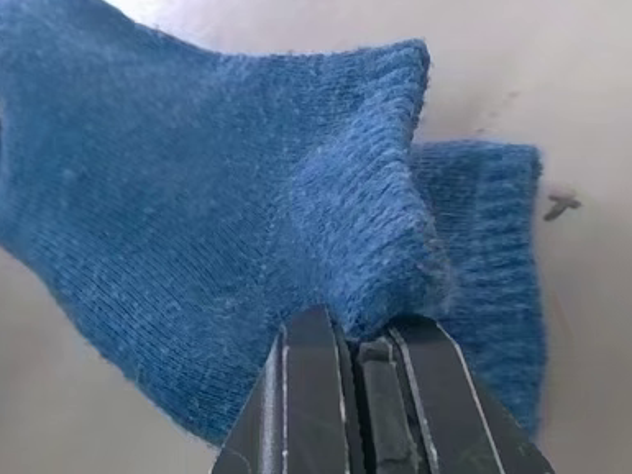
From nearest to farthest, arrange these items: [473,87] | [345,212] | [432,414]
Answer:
1. [432,414]
2. [345,212]
3. [473,87]

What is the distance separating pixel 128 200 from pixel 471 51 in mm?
119

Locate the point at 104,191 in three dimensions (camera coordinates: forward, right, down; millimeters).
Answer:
(156, -52, -11)

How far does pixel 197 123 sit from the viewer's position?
155 millimetres

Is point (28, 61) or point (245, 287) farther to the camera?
point (28, 61)

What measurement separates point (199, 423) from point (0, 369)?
161 mm

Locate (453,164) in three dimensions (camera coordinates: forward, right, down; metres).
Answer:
(0.145, 0.030, -0.016)

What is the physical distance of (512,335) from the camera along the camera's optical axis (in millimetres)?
123

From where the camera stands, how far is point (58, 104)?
0.164 metres

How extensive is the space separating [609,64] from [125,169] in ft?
0.436

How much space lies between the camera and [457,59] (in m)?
0.209

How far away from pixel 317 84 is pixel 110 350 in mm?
72

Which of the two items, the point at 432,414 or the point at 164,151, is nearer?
the point at 432,414

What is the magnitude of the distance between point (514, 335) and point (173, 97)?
0.320 ft

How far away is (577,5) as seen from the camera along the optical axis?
19.7 cm

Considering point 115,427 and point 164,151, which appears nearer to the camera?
point 164,151

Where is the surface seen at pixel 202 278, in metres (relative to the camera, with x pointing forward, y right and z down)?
(0.134, -0.024, 0.009)

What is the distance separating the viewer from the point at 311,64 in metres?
0.144

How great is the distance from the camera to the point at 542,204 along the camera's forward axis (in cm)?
17.1

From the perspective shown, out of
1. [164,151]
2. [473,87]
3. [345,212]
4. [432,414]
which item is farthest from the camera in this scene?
[473,87]

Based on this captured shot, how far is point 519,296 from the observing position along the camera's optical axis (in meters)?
0.128

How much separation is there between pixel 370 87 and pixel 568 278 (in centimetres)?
6.9

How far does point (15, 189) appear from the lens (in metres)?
0.167
